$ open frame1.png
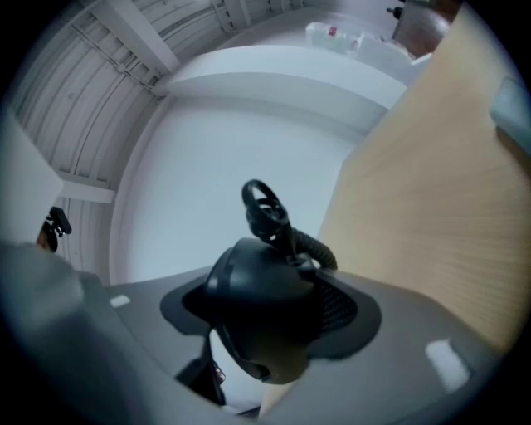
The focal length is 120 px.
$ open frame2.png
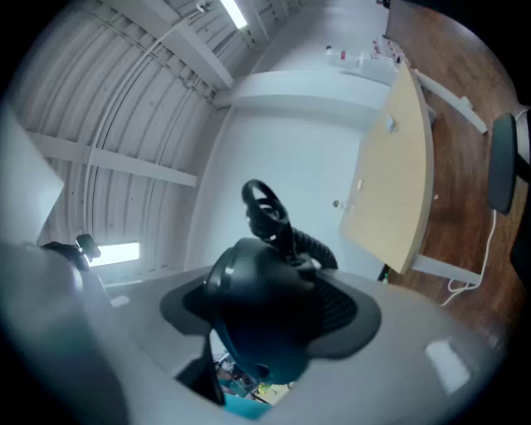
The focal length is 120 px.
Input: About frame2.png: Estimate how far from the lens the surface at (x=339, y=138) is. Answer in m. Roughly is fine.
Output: I'd estimate 1.13 metres.
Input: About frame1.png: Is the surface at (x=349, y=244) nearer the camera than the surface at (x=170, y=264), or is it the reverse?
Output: Should be the surface at (x=349, y=244).
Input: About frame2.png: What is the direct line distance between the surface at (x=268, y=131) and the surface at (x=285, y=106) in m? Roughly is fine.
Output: It comes to 0.39 metres.
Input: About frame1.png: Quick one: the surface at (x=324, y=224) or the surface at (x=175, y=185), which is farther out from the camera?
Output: the surface at (x=175, y=185)
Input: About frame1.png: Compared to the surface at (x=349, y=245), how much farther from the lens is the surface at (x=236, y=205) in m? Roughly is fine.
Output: Roughly 0.41 metres.
